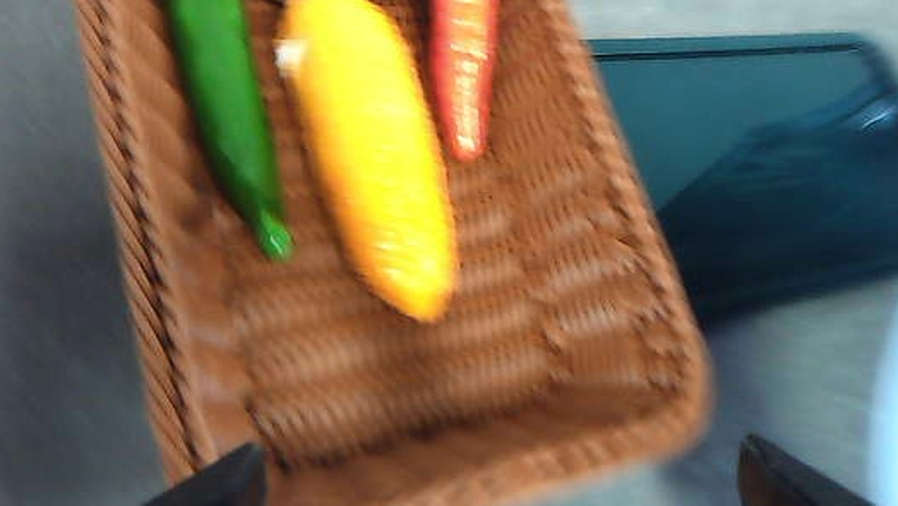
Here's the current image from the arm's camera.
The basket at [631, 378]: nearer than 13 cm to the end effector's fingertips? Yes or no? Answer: No
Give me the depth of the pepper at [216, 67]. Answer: That's 31 cm.
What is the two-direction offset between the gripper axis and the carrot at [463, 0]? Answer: Move the gripper 2 cm to the left and 6 cm up.
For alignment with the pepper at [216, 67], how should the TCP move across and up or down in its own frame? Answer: To center the pepper at [216, 67] on the tool axis, the gripper moves 11 cm to the left and 4 cm up.
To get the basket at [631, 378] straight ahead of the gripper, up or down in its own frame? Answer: In the gripper frame, pointing straight at the basket at [631, 378] requires the gripper to move down.
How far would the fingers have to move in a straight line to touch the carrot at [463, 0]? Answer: 27 cm in a straight line.
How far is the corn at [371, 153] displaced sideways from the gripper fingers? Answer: Roughly 5 cm to the left.
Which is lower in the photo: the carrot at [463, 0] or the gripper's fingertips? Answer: The gripper's fingertips are lower in the photo.
